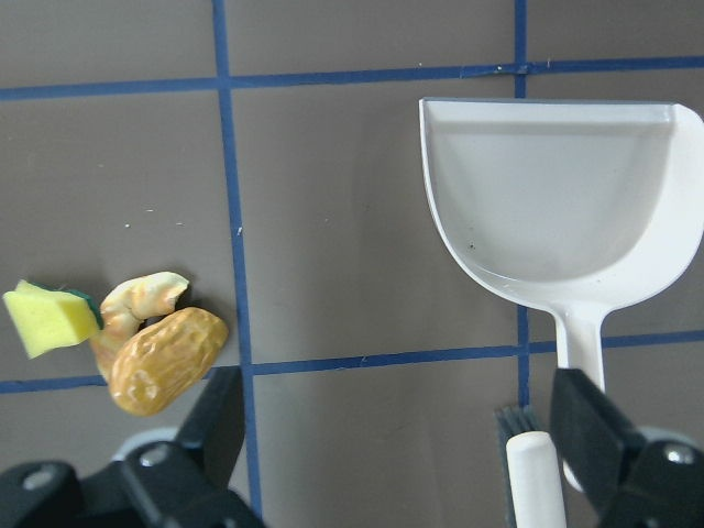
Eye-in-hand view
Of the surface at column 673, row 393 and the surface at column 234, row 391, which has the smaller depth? The surface at column 234, row 391.
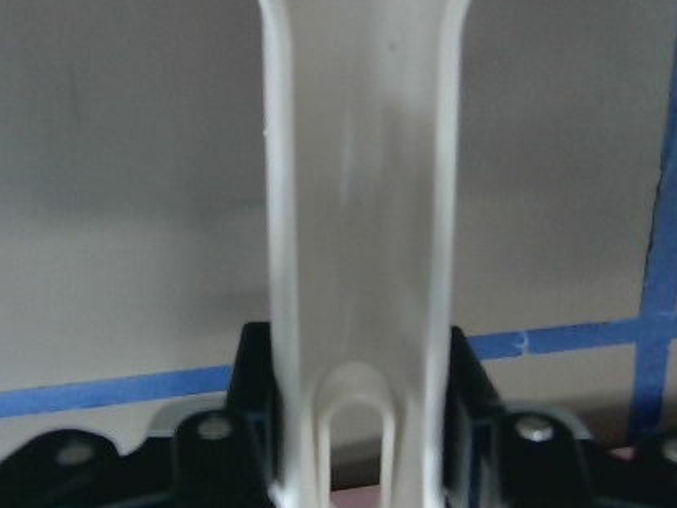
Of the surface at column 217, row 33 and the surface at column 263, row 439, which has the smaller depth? The surface at column 263, row 439.
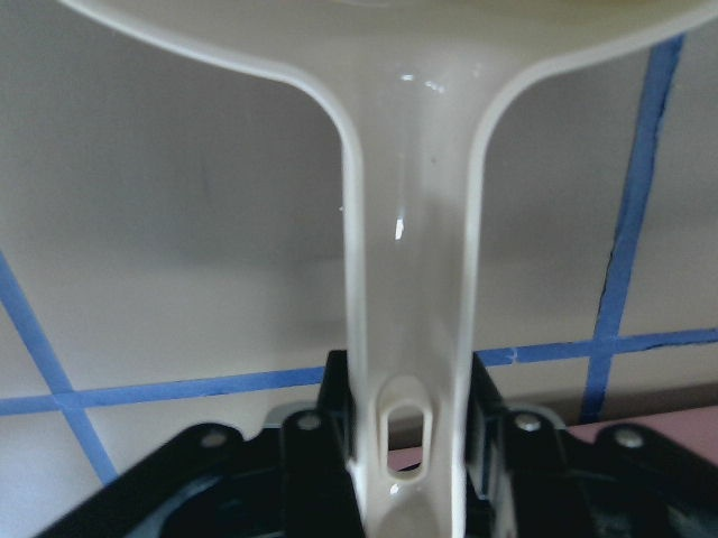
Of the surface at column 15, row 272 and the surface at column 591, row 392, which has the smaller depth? The surface at column 15, row 272.
